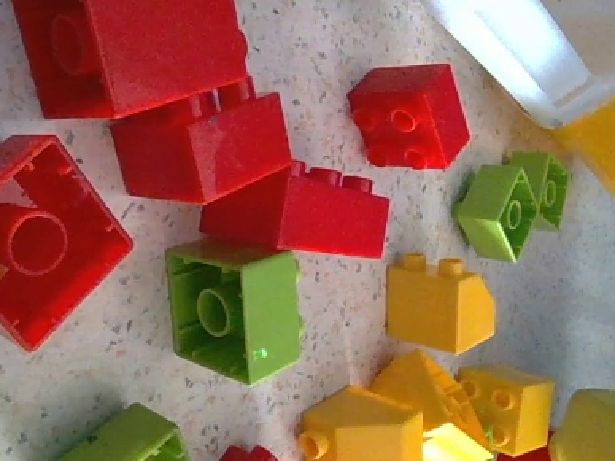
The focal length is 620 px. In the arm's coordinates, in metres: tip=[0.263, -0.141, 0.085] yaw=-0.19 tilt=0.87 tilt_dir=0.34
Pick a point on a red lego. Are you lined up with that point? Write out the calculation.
Red lego: pixel (23, 231)
Spot straight below the gripper: (27, 317)
Offset right in the picture ≈ -0.010 m
Offset up in the picture ≈ 0.024 m
Picture right, in the arm's axes = (cos(yaw), sin(yaw)) = (cos(-0.19), sin(-0.19)) = (0.982, -0.189)
Picture up, in the arm's axes = (-sin(yaw), cos(yaw)) = (0.189, 0.982)
Move = offset right × picture right + offset up × picture up = -0.010 × (0.982, -0.189) + 0.024 × (0.189, 0.982) = (-0.005, 0.025) m
Goal = tip + move = (0.263, -0.141) + (-0.005, 0.025) = (0.258, -0.116) m
Distance to move = √((-0.005)² + 0.025²) = 0.025 m
Lined up (within 0.02 m)? 0.025 ≥ 0.02, so no
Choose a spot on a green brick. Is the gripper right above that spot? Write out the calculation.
Green brick: pixel (234, 299)
Spot straight below the gripper: (27, 317)
Offset right in the picture ≈ 0.045 m
Offset up in the picture ≈ 0.001 m
Picture right, in the arm's axes = (cos(yaw), sin(yaw)) = (cos(-0.19), sin(-0.19)) = (0.982, -0.189)
Picture up, in the arm's axes = (-sin(yaw), cos(yaw)) = (0.189, 0.982)
Move = offset right × picture right + offset up × picture up = 0.045 × (0.982, -0.189) + 0.001 × (0.189, 0.982) = (0.044, -0.008) m
Goal = tip + move = (0.263, -0.141) + (0.044, -0.008) = (0.307, -0.149) m
Distance to move = √(0.044² + (-0.008)²) = 0.045 m
Lined up (within 0.02 m)? 0.045 ≥ 0.02, so no
